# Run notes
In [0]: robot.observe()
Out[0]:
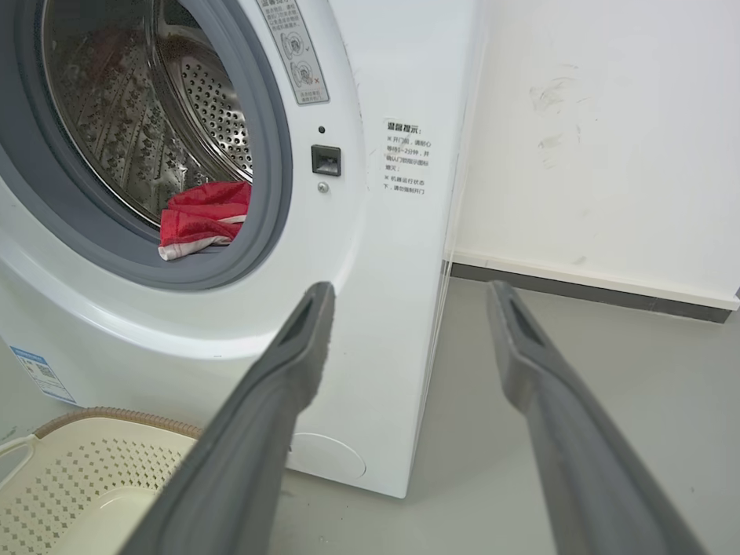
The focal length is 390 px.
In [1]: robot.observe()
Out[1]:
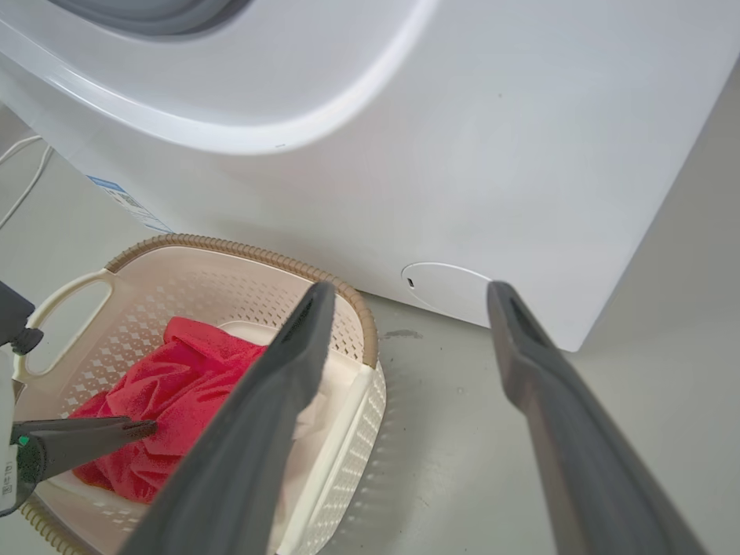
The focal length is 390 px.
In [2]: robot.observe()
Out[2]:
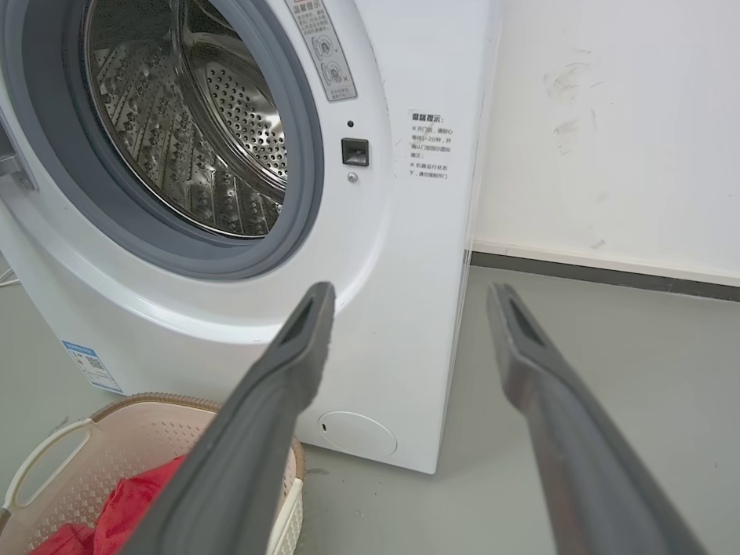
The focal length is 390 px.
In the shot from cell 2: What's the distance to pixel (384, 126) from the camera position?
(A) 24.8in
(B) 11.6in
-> (B)
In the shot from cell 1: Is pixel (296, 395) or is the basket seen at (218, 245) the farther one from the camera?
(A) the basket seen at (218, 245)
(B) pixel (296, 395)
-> (A)
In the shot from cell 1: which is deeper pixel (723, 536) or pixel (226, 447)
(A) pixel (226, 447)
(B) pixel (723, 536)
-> (B)
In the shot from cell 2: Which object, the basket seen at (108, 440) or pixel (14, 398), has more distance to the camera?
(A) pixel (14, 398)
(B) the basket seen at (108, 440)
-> (A)
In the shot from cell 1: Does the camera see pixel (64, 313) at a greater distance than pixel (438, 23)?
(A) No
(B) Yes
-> (B)
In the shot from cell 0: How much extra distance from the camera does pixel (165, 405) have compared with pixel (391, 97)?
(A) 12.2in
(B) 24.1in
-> (A)
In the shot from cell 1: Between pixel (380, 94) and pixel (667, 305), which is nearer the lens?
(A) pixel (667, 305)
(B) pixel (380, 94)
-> (B)
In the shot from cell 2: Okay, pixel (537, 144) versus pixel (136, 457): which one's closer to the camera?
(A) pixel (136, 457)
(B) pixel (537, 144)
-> (A)
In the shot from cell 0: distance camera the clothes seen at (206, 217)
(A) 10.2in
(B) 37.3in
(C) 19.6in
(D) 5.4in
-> (C)
